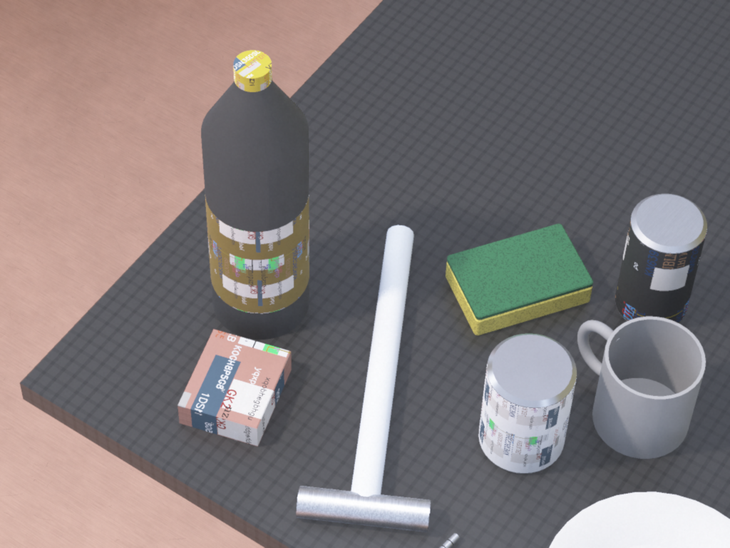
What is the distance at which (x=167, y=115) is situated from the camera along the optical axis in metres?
2.890

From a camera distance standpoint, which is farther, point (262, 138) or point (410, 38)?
point (410, 38)

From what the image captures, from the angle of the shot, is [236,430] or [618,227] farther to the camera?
[618,227]

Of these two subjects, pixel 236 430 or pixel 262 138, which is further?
pixel 236 430

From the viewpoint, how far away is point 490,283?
1.777 meters

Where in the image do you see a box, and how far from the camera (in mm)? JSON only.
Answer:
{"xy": [234, 387], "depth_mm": 1704}

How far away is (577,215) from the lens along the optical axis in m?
1.866

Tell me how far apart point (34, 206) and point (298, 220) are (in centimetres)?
119.2

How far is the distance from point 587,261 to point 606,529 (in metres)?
0.291

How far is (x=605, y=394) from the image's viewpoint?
1.671 meters

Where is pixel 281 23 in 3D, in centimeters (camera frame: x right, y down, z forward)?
(-12.6, -38.0, 300.8)

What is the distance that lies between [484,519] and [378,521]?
0.301 feet

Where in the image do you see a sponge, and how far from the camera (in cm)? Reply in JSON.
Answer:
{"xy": [518, 279], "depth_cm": 178.0}

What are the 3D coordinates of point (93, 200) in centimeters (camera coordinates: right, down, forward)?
(-38.4, -10.3, 279.1)

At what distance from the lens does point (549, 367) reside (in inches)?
63.99

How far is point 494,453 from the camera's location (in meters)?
1.681

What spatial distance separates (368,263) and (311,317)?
0.267 ft

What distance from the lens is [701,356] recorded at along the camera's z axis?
165.9cm

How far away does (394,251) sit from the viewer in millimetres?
1803
